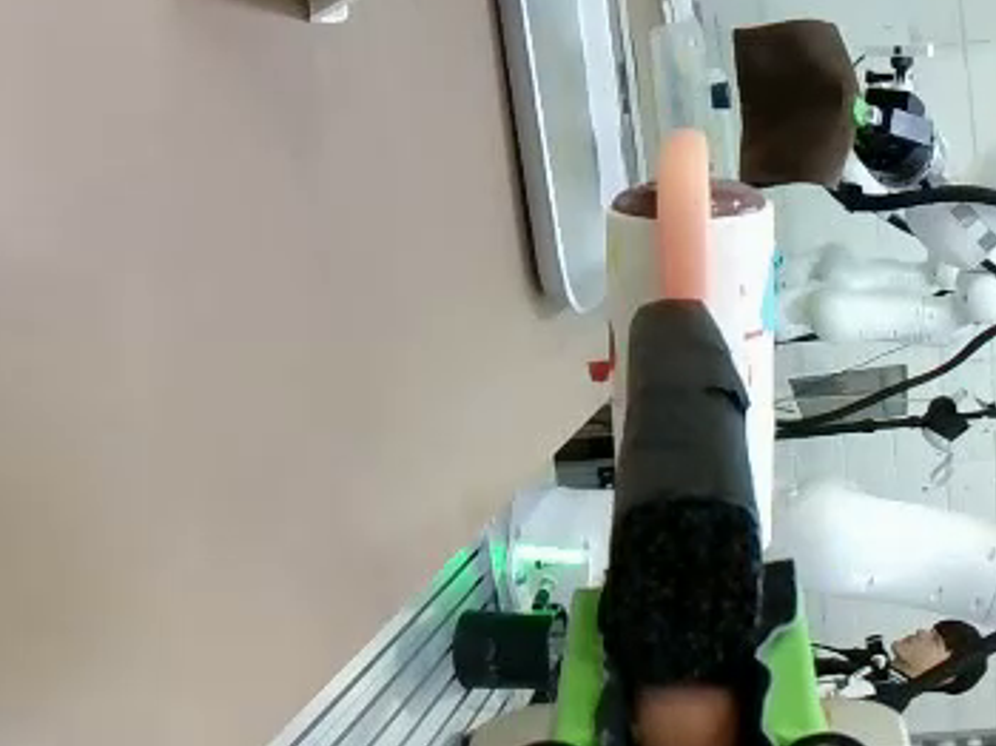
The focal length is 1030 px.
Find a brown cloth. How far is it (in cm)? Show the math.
Location: (795, 75)
Opposite edges: (795, 21), (795, 180)
Apparent size = 180 - 21 = 159 px
Actual size ≈ 15.3 cm
Depth = focal length × actual size / apparent size = 1030 × 15.3 / 159 = 99.1 cm
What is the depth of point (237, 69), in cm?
45.1
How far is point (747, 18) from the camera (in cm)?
379.7
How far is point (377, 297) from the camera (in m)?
0.57
